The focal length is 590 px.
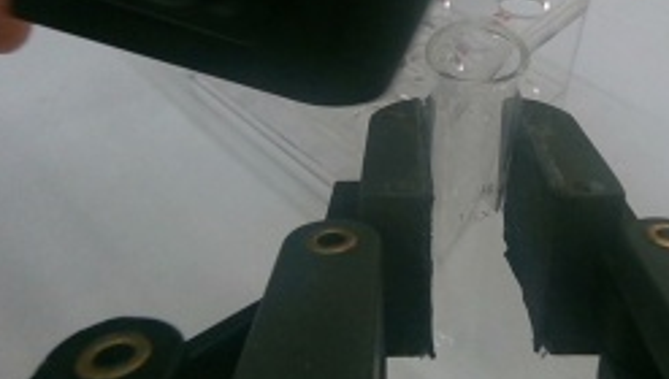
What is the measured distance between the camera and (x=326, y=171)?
24.1 centimetres

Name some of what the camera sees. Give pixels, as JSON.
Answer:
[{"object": "clear uncapped tube", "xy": [475, 55]}]

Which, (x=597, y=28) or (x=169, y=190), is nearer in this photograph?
(x=169, y=190)

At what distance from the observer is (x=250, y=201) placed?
237 mm

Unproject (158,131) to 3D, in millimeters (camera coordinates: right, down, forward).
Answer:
(-74, -26, 267)

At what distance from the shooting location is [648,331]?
6.1cm

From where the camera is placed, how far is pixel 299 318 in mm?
63

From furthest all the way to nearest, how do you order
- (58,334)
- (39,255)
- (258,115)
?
1. (258,115)
2. (39,255)
3. (58,334)

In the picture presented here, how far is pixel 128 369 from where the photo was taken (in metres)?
0.06

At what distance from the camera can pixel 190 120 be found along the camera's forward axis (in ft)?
0.88

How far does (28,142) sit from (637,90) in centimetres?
27.1

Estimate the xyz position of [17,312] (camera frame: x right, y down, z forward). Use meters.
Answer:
(-0.103, 0.040, 0.215)

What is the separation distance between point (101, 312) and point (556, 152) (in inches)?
6.94

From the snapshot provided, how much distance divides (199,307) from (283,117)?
9.2 centimetres

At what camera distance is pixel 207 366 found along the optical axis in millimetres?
68

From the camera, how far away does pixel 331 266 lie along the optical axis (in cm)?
7.0

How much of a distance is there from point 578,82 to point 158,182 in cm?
19.1

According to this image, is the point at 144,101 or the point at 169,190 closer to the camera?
the point at 169,190
